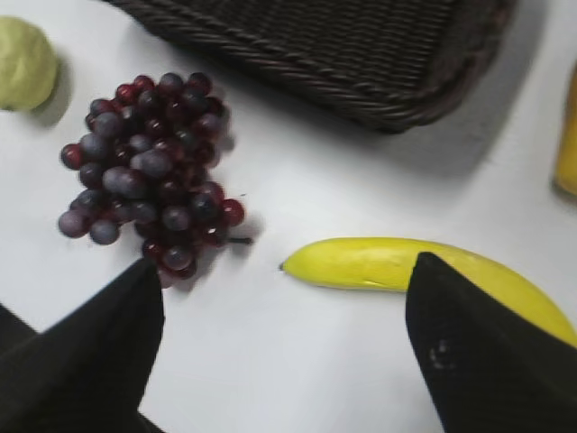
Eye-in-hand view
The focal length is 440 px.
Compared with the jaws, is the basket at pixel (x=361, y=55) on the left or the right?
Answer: Right.
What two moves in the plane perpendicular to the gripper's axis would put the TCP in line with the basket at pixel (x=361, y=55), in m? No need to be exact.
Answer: Right by 0.06 m, then up by 0.04 m.
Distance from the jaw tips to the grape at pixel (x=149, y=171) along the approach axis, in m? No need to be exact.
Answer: About 0.15 m.
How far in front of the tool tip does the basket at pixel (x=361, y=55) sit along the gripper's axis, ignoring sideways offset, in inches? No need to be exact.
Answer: About 9 in.
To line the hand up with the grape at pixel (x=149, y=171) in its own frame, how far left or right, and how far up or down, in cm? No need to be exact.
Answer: Left by 8 cm, then down by 2 cm.
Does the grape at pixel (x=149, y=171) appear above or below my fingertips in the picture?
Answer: Above.
